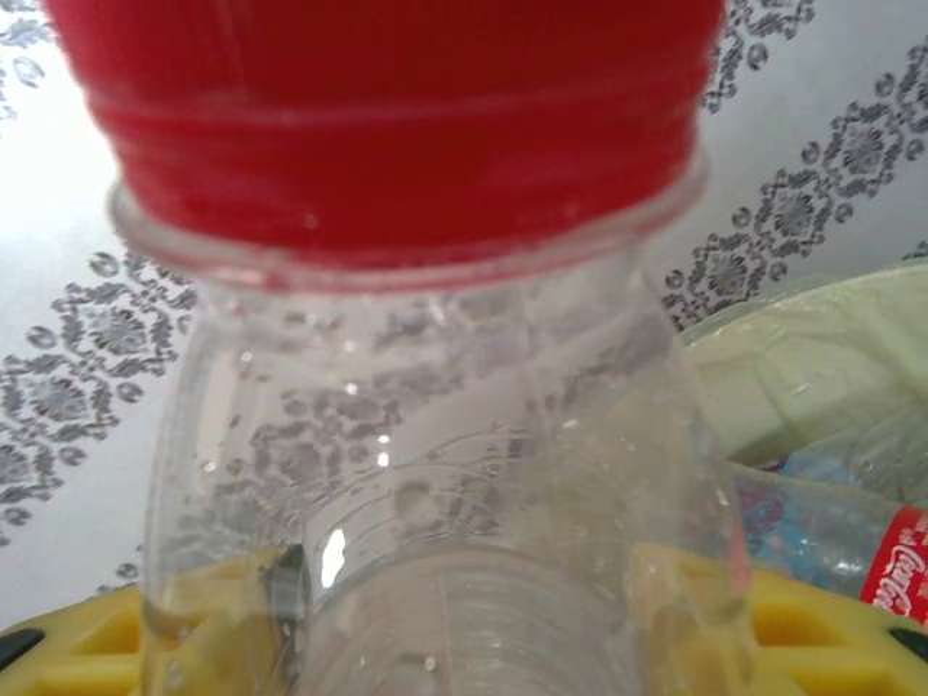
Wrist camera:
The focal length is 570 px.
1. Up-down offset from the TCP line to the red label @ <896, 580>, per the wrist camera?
Down: 1.1 inches
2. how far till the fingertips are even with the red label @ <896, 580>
0.9 inches
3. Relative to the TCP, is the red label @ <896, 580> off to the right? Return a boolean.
True
